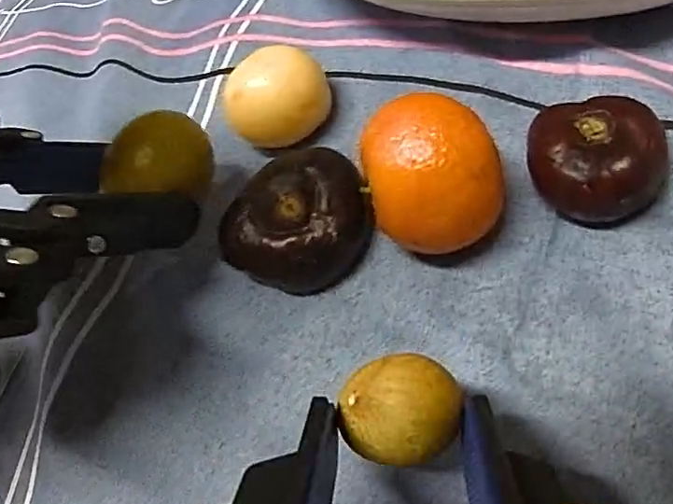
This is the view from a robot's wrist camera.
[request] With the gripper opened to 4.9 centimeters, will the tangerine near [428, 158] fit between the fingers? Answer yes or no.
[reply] yes
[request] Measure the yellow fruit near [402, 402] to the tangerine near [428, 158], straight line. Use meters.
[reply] My estimate is 0.061 meters.
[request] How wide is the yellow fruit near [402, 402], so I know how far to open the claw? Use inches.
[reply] 1.0 inches, roughly.
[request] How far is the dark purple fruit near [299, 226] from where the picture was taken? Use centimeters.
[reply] Close to 16.5 centimeters.
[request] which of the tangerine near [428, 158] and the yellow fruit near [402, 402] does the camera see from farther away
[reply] It's the tangerine.
